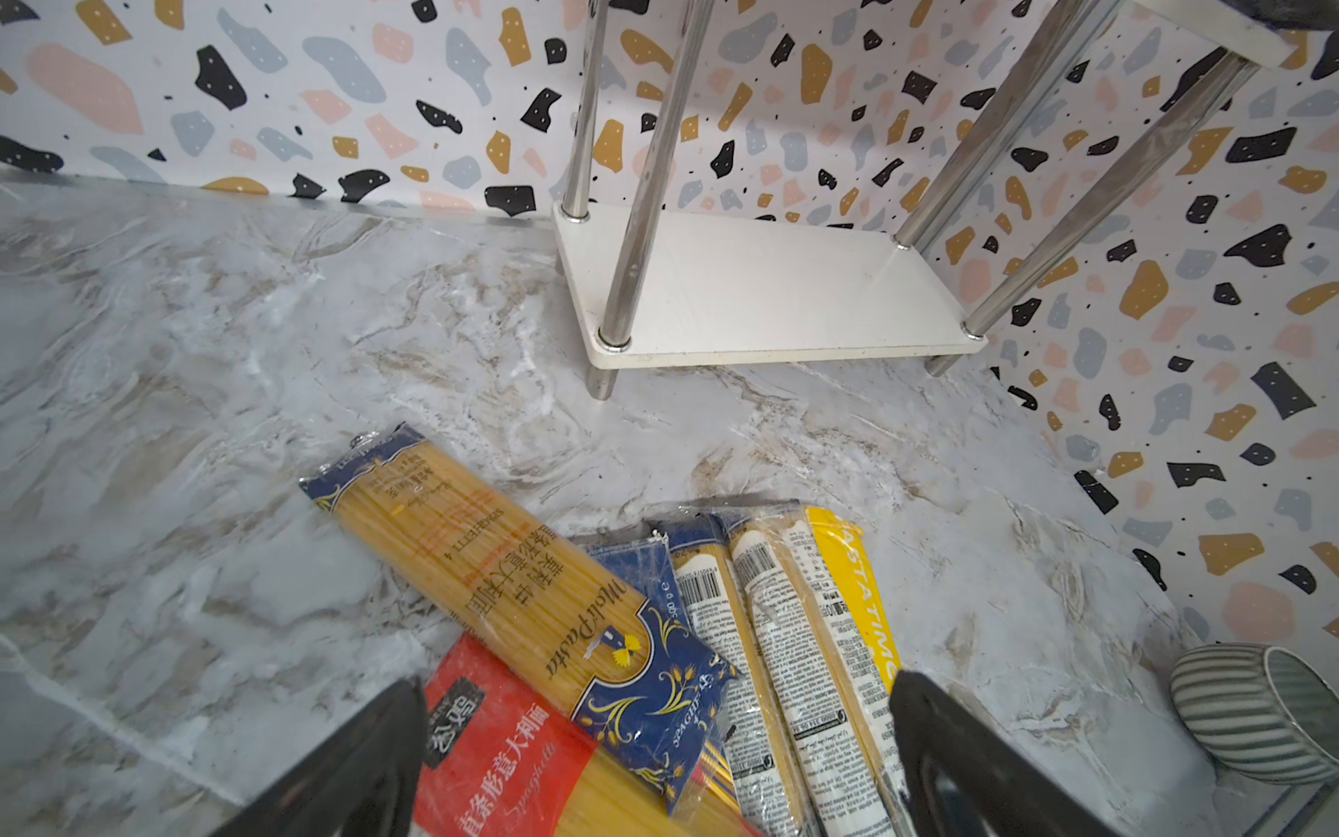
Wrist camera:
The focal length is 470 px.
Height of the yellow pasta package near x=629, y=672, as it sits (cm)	6.2
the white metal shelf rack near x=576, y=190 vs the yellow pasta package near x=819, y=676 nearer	yellow pasta package
